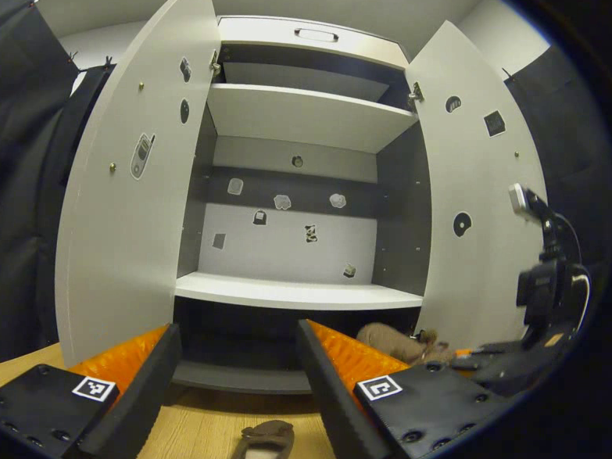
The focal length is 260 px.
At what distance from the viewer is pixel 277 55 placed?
508 mm

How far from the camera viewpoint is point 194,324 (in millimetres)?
575

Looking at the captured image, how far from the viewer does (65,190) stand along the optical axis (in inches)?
23.62

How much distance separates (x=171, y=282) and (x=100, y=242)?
0.240 metres

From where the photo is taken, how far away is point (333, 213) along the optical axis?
750 millimetres

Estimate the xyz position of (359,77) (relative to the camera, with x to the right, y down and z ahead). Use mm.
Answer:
(188, -483, 592)

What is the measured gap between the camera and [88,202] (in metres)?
0.132

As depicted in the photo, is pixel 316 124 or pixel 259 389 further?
pixel 316 124

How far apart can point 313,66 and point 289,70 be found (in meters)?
0.074

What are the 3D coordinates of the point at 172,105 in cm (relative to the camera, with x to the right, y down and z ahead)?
(-16.8, -18.8, 25.8)

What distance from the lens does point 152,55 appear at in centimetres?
16.4

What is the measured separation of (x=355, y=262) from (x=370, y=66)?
64.5cm

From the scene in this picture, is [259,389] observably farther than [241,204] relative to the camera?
No

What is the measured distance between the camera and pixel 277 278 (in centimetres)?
72.0

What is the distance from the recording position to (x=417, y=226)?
53.9 cm

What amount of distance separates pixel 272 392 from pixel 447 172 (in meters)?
0.561

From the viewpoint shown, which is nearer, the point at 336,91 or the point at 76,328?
the point at 76,328
